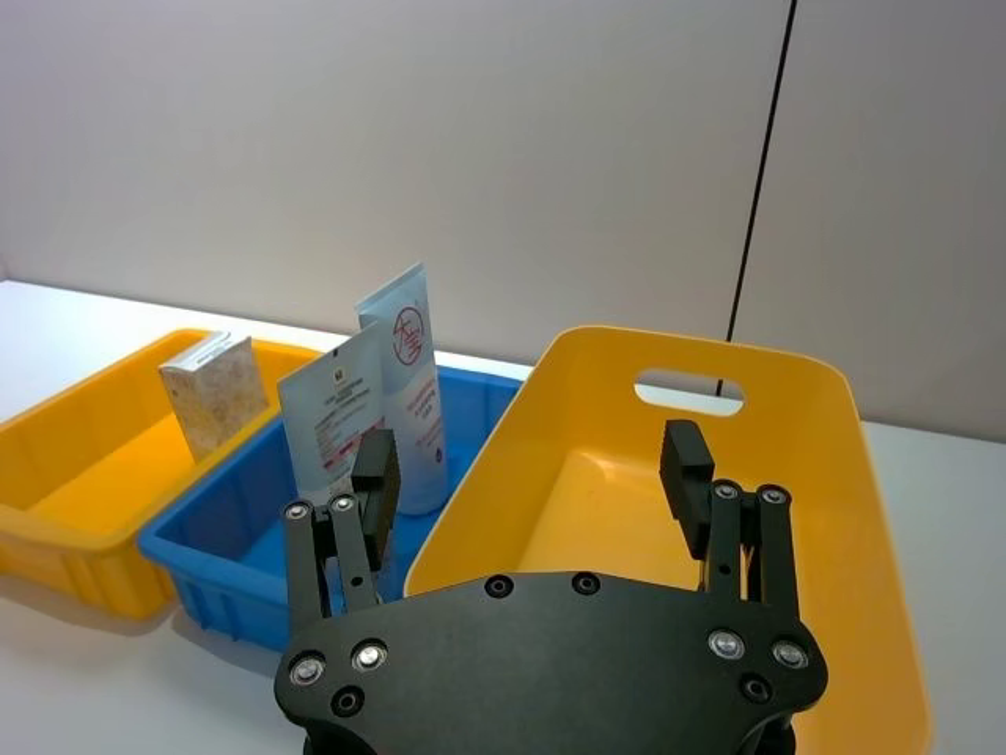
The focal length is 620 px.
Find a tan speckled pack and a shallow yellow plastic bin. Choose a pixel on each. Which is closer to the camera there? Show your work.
Tan speckled pack: pixel (214, 394), depth ≈ 44.9 cm
Shallow yellow plastic bin: pixel (79, 543), depth ≈ 33.9 cm
Comparison: 33.9 < 44.9
Answer: shallow yellow plastic bin
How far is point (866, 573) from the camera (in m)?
0.287
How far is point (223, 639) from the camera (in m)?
0.377
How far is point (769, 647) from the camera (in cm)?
10.9
